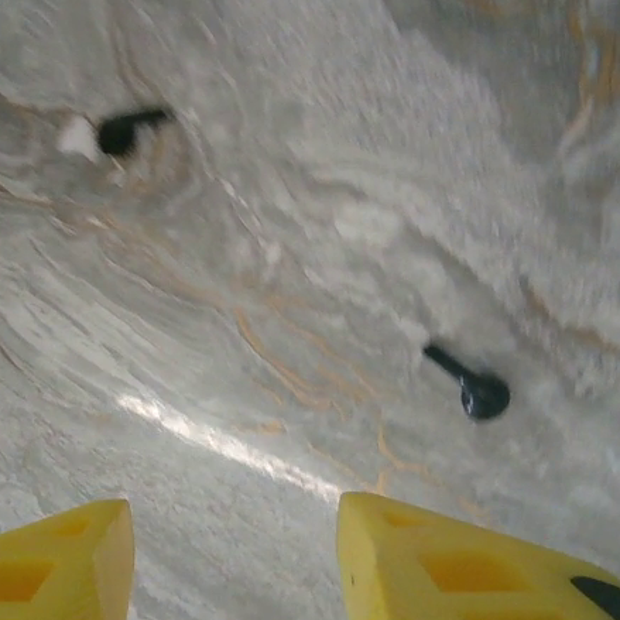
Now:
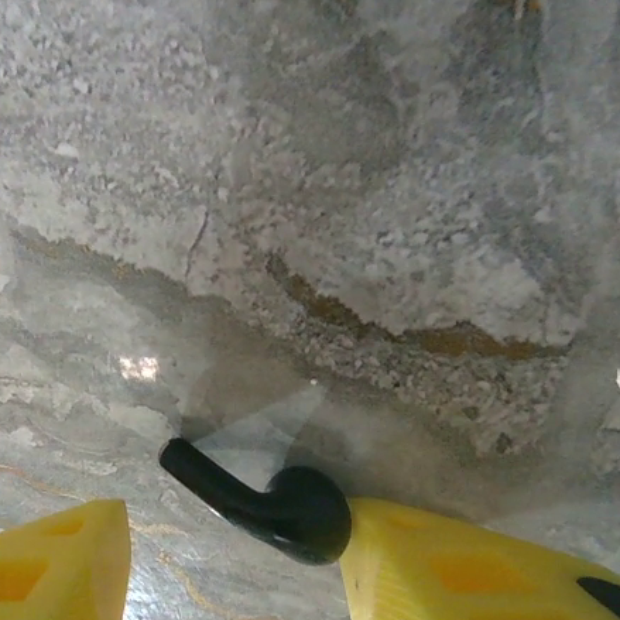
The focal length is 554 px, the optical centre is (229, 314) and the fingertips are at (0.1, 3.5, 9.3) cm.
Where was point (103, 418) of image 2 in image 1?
[394, 324]
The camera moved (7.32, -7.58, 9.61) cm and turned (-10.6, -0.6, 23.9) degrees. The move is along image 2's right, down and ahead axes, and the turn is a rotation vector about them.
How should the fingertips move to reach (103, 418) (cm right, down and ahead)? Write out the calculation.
Same point in image 1: (394, 324)
Lens distortion: small
Without the rotation = (394, 324) rotated by (10.6, 0.6, -23.9) degrees = (373, 152)
Parallax in x = 373 - 103 = 270 px
Pixels from centre = 373 - 229 = 144 px
Depth = (focal length * move right - pixels from centre * move ahead) / parallax = (554 * 7.32 - 144 * 9.61) / 270 = (4055.28 - 1383.84) / 270 = 2671.44 / 270 = 9.9 cm
Right of the camera = (x - centre x) * depth / focal length = (103 - 229) * 9.9 / 554 = -2.3 cm
Down from the camera = (y - centre y) * depth / focal length = (418 - 314) * 9.9 / 554 = 1.9 cm
From the fingertips = (right, down, depth) - fingertips = (-2.3, 1.9, 9.9) - (0.1, 3.5, 9.3) = (-2.4, -1.6, 0.6) cm
Between the fingers? maybe
